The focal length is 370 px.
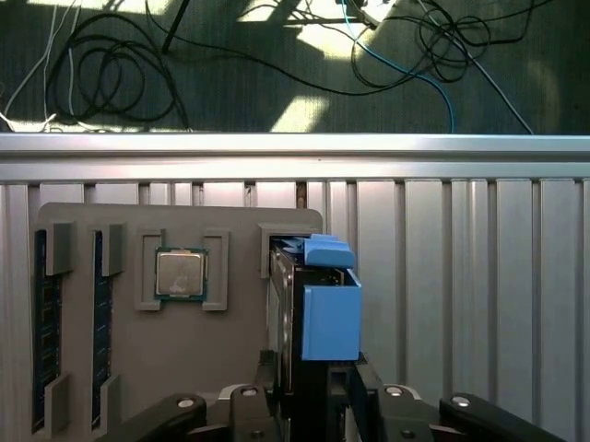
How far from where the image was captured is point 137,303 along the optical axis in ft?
0.84

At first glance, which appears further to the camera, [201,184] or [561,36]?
[561,36]

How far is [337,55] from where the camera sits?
44.63 inches

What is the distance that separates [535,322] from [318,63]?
3.347ft

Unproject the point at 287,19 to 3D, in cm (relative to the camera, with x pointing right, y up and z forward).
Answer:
(-2.5, 63.8, 111.9)

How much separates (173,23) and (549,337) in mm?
1119

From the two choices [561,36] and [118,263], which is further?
[561,36]

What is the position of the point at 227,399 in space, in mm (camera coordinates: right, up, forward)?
(-20, -51, 106)

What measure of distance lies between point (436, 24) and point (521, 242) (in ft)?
3.62

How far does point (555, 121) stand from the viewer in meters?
1.20

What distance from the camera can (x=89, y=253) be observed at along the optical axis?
26.3 cm

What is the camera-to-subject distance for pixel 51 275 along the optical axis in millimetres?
249

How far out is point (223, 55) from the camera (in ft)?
3.62

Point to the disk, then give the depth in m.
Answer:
[327,314], 0.125 m

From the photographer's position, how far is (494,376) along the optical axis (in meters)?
0.30

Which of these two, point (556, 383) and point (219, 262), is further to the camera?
point (556, 383)

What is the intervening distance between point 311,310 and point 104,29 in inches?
50.08

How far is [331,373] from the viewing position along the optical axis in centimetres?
13.0

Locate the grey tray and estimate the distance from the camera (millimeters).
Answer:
(185, 360), 271 millimeters
